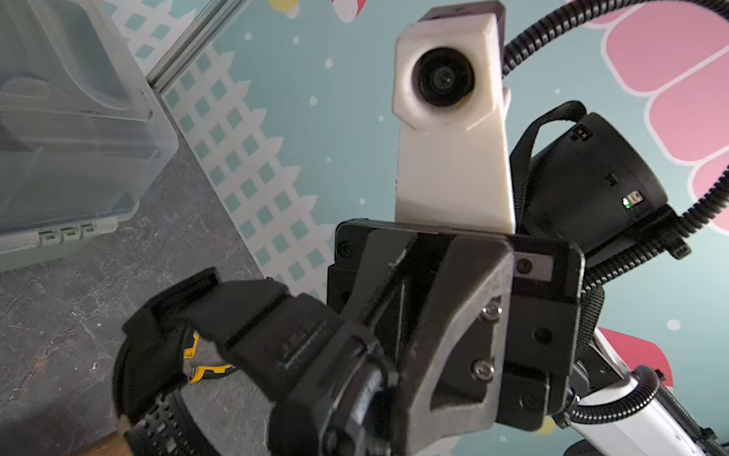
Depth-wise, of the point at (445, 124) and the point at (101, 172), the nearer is the point at (445, 124).
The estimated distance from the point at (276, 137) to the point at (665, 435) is 67.1 cm.
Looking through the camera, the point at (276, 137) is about 79.3 cm away.
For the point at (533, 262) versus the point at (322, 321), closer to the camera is the point at (322, 321).
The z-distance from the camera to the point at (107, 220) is 39.5 cm.
